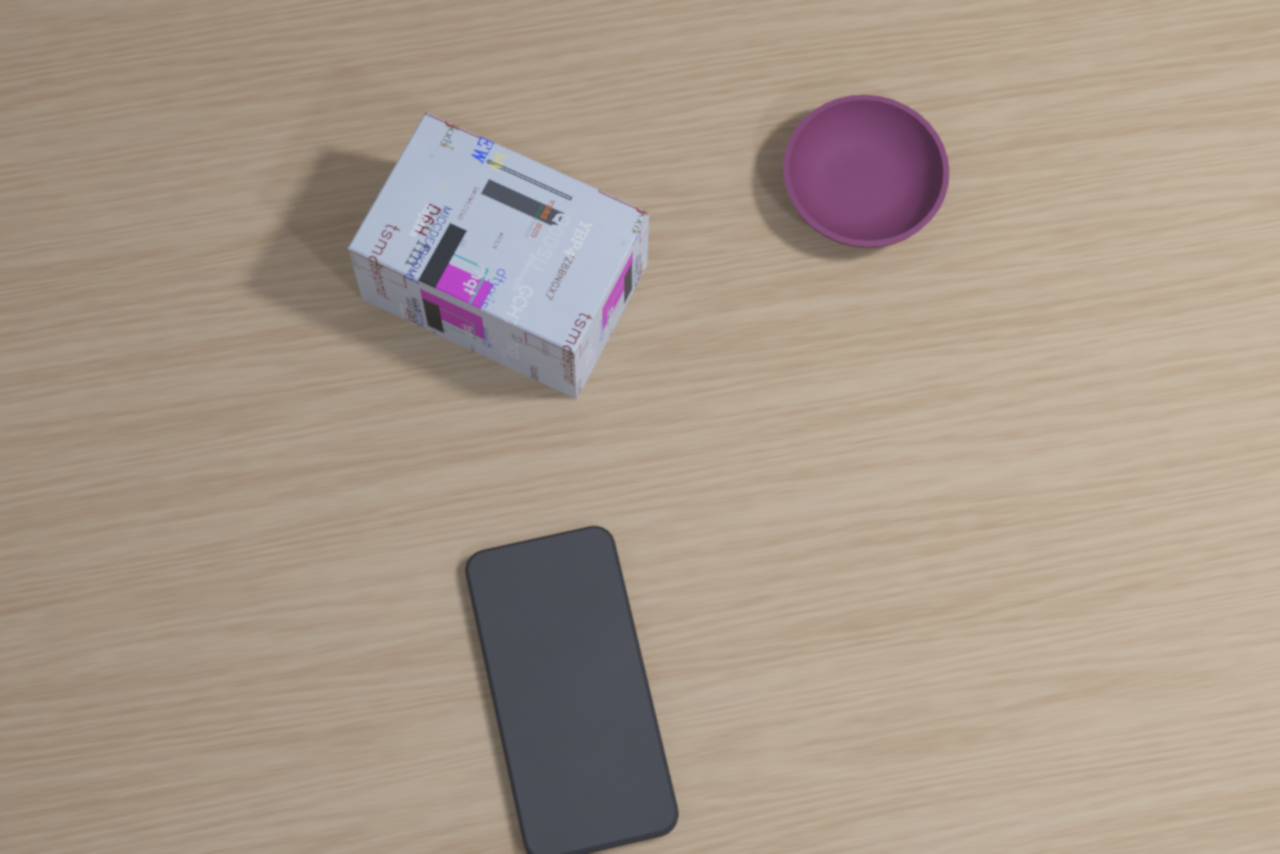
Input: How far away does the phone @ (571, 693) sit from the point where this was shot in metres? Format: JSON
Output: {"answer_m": 1.064}
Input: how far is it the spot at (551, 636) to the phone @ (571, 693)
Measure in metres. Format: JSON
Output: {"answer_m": 0.029}
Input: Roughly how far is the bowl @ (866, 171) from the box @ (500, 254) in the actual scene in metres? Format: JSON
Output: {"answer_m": 0.202}
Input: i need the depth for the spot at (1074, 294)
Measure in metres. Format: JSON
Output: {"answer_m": 1.138}
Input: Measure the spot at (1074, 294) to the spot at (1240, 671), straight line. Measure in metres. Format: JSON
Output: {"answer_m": 0.201}
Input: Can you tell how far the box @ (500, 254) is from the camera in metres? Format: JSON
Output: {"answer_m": 1.070}
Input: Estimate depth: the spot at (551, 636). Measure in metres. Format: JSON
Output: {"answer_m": 1.072}
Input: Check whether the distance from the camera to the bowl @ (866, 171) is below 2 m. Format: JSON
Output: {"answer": true}
